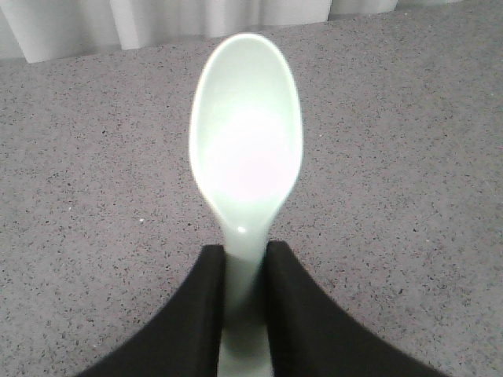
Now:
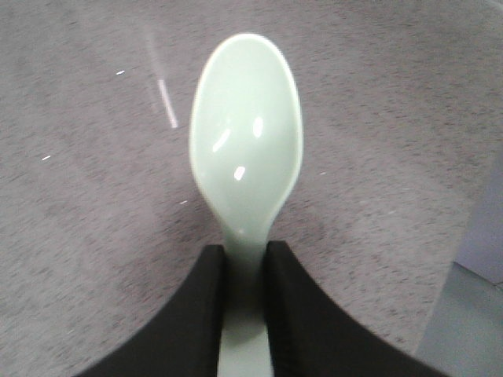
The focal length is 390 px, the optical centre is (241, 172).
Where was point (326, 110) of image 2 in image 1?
[439, 146]
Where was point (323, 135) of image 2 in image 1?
[436, 168]
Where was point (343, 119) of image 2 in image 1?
[455, 156]
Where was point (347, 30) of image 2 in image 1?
[458, 78]
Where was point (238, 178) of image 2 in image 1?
moved
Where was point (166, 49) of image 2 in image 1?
hidden
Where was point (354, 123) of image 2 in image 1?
[466, 162]
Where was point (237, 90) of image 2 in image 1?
moved
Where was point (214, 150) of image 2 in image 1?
moved
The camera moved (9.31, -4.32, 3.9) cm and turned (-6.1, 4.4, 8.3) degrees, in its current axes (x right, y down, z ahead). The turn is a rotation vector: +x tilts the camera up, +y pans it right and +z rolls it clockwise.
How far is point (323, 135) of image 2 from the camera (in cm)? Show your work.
In image 1: (436, 168)
Lens distortion: small
With the camera's turn undone = (436, 168) rotated by (6.1, -4.4, -8.3) degrees = (396, 102)
Parallax in x = 396 - 323 = 73 px
Pixels from centre = 396 - 241 = 155 px
Depth = (focal length * move right - pixels from centre * move ahead) / parallax = (390 * 9.31 - 155 * 3.9) / 73 = (3630.9 - 604.5) / 73 = 3026.4 / 73 = 41.5 cm
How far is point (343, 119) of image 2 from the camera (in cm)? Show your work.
In image 1: (455, 156)
Lens distortion: small
With the camera's turn undone = (455, 156) rotated by (6.1, -4.4, -8.3) degrees = (413, 88)
Parallax in x = 413 - 343 = 70 px
Pixels from centre = 413 - 241 = 172 px
Depth = (focal length * move right - pixels from centre * move ahead) / parallax = (390 * 9.31 - 172 * 3.9) / 70 = (3630.9 - 670.8) / 70 = 2960.1 / 70 = 42.3 cm
